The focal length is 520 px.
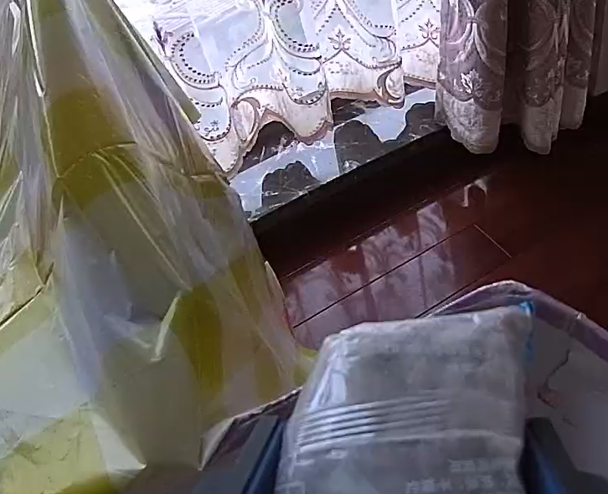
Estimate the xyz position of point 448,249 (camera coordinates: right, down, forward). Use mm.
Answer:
(299, 2, 1041)

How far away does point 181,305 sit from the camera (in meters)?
0.20

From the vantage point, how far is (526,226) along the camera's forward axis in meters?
1.04

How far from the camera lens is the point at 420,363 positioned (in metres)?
0.10

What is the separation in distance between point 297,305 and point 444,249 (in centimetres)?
32.4

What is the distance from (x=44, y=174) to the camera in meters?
0.23

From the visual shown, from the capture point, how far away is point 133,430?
174mm

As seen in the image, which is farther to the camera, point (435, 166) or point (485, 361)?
point (435, 166)

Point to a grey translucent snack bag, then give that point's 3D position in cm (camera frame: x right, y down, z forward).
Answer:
[416,438], at (2.1, 3.7, 9.2)

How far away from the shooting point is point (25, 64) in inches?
10.22

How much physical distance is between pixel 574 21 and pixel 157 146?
2.873 ft

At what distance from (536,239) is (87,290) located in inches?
39.55

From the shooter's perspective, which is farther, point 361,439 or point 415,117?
point 415,117

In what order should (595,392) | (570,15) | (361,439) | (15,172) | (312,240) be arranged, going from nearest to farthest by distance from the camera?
(361,439)
(595,392)
(15,172)
(570,15)
(312,240)

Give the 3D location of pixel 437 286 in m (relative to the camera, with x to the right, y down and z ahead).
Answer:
(0.260, 0.077, 0.981)

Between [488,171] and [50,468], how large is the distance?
118.3cm

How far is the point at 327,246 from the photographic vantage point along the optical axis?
111.4 centimetres

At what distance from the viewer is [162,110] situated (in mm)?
375
